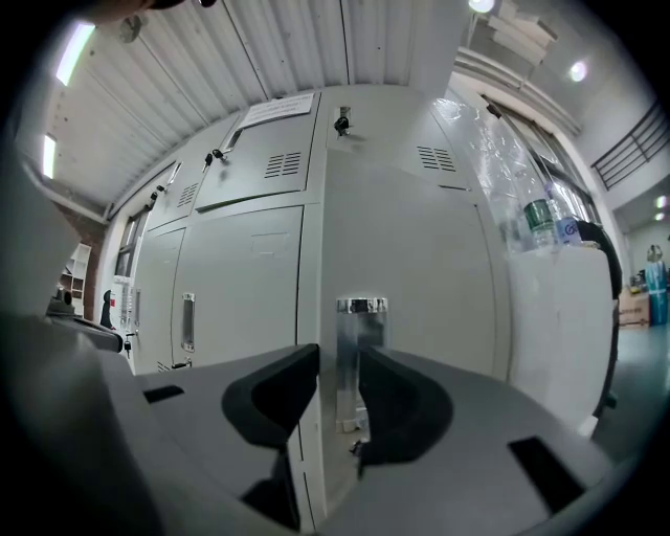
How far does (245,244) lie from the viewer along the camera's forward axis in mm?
235

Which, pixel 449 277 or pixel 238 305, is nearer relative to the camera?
pixel 449 277

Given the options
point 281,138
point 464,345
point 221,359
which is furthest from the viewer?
point 281,138

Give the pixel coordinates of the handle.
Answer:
(361, 334)

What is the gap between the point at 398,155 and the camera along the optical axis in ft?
0.783

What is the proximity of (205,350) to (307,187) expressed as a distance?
1.069ft

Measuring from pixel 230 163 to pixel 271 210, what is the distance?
0.206 meters

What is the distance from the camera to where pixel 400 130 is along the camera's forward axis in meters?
0.255

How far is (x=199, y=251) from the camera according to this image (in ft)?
0.813

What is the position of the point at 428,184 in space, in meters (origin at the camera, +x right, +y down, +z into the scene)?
(0.149, -0.135, 0.218)

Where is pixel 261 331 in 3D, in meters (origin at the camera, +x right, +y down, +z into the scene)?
(-0.106, 0.089, 0.202)

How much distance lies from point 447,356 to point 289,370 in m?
0.193

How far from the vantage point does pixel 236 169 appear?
27.9 cm

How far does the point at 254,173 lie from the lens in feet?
0.881

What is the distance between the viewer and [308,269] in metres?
0.213

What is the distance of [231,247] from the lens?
0.781ft

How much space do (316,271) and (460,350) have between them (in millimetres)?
217
